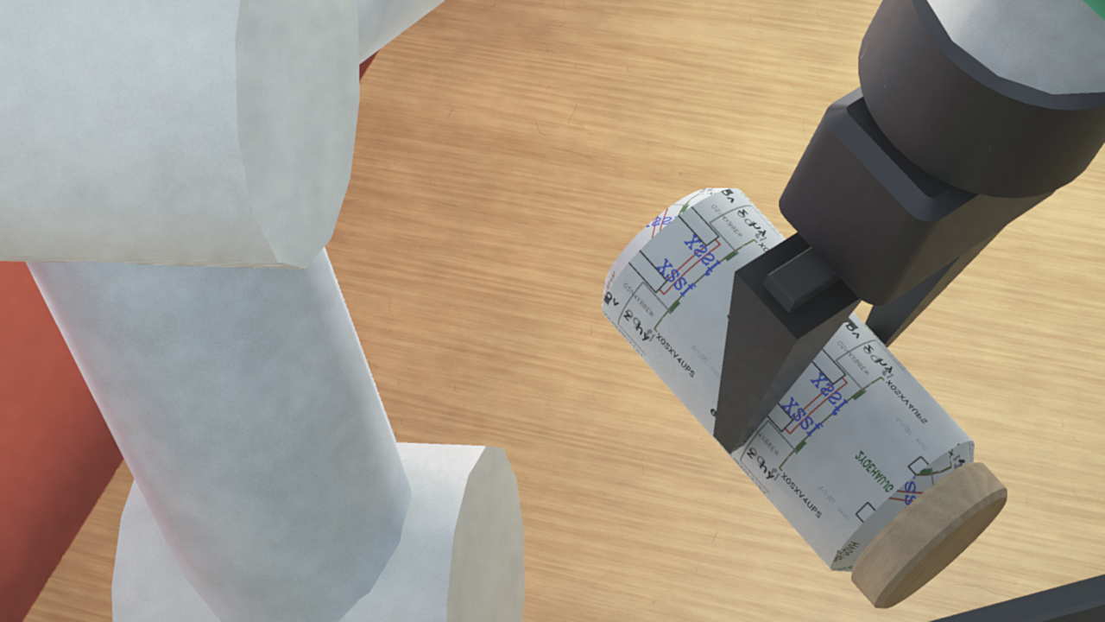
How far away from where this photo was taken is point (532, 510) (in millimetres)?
1239

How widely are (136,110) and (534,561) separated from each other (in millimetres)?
517

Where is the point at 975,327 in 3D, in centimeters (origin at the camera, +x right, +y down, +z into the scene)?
(18.6, 0.7, 127.3)

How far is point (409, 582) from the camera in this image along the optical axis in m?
0.945

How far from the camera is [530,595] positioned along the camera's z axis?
3.960 feet

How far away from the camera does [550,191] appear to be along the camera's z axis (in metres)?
1.373

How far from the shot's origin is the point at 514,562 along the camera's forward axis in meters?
1.028

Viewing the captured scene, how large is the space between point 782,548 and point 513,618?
20.7 centimetres

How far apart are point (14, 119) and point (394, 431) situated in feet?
1.809

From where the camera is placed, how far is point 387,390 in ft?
4.265

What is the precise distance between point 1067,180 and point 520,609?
32.9 cm

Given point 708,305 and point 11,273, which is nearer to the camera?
point 708,305

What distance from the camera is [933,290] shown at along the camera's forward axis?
91.0 centimetres

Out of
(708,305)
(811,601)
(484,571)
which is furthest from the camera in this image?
(811,601)

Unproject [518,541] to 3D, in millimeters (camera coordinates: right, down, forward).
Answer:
(-12, 82, 1033)

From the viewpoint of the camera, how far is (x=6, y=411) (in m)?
1.249

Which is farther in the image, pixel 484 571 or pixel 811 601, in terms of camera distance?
pixel 811 601
